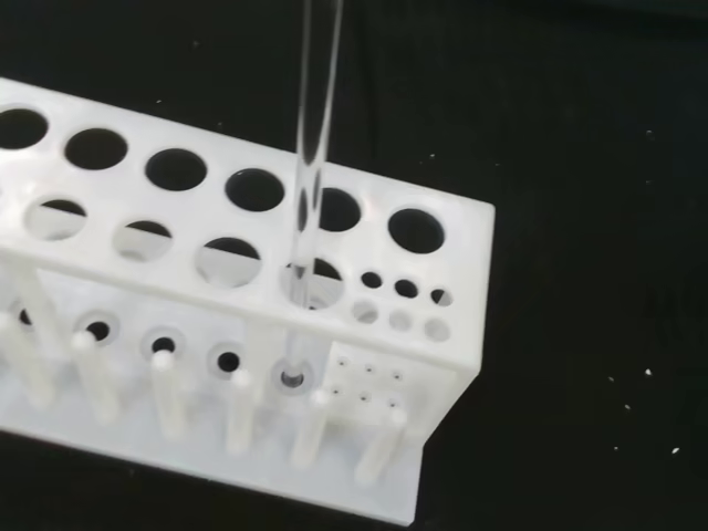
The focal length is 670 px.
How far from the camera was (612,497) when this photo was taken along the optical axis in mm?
295

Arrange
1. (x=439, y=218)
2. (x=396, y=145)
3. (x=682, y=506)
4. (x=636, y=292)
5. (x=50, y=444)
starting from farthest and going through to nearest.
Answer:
(x=396, y=145)
(x=636, y=292)
(x=682, y=506)
(x=50, y=444)
(x=439, y=218)

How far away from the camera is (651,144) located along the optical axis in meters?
0.42

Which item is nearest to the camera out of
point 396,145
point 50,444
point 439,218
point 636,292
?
point 439,218

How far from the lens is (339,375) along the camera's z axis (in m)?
0.28

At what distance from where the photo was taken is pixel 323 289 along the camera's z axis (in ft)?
1.04

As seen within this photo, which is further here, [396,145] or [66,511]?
[396,145]

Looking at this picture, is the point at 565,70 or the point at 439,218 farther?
the point at 565,70

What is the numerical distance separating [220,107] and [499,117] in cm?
16.5

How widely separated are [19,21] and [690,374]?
405 millimetres

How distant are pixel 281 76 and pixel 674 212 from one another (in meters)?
0.24

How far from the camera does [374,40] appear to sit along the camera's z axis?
42.6 cm

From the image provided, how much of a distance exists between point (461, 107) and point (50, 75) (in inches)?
9.11

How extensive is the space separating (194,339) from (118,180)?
89 mm

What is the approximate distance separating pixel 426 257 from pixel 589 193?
0.627 ft

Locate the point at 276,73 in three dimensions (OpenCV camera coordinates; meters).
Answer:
(-0.047, -0.113, 0.396)

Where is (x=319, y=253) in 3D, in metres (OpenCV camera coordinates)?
(-0.013, -0.004, 0.229)

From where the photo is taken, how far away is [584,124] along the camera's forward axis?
0.42 metres

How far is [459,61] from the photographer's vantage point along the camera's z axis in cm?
43.0

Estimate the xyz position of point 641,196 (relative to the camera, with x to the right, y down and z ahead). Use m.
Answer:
(0.164, -0.041, 0.394)

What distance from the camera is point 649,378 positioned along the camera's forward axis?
1.080ft

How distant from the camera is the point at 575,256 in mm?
362
